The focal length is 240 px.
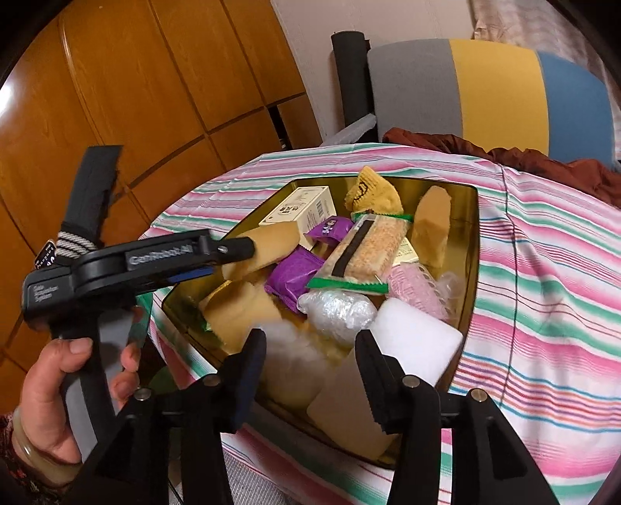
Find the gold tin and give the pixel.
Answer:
(472,249)

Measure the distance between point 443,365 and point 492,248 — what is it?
0.17 meters

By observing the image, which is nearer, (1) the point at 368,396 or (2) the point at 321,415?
(1) the point at 368,396

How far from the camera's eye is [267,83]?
35.81 inches

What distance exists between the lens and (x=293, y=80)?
3.394ft

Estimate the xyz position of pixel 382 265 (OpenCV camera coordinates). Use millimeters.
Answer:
(54, -5, 169)

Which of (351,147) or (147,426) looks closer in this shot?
(147,426)

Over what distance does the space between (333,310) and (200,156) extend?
89.0 centimetres

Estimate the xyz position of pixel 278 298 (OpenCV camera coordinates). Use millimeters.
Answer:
(-30, 26, 233)

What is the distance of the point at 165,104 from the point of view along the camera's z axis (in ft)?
1.92

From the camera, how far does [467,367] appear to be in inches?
5.52

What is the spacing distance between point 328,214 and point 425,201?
0.14 m

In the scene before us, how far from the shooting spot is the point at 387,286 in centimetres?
15.7

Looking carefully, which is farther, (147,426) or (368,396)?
(368,396)

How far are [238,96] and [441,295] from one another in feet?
3.66

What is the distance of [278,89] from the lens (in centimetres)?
97.8

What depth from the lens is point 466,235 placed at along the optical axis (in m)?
0.23

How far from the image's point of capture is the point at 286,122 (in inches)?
42.09
